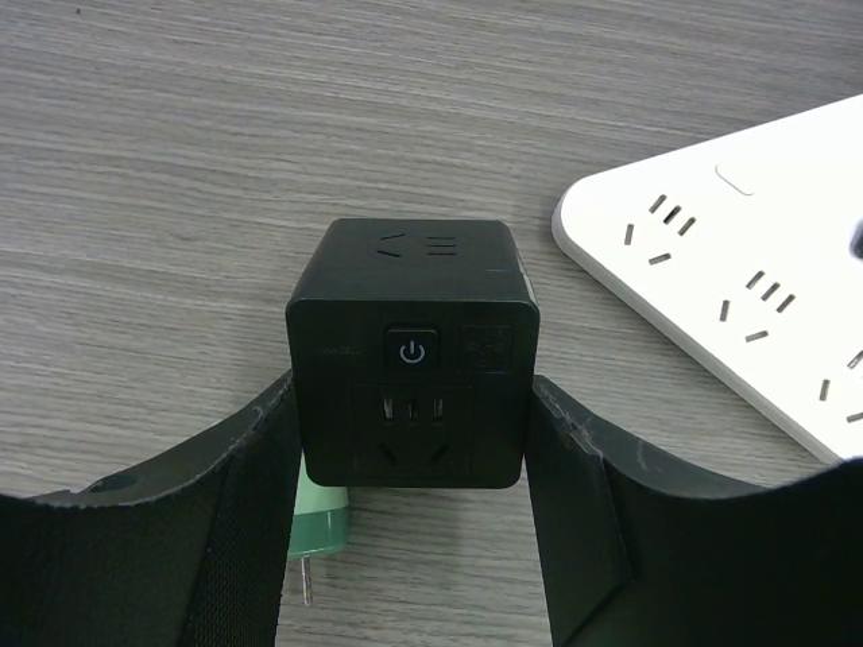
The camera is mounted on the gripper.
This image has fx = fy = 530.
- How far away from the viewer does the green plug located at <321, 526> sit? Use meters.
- It's roughly 0.161 meters from the lens.
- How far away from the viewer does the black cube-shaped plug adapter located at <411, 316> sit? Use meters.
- It's roughly 0.118 meters from the lens.
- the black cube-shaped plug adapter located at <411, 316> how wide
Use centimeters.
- I'd say 5.6 centimeters.
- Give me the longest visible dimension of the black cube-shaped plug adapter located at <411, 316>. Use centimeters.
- It measures roughly 7.9 centimeters.
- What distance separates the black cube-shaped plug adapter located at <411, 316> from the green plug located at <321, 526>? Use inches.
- approx 3.2 inches
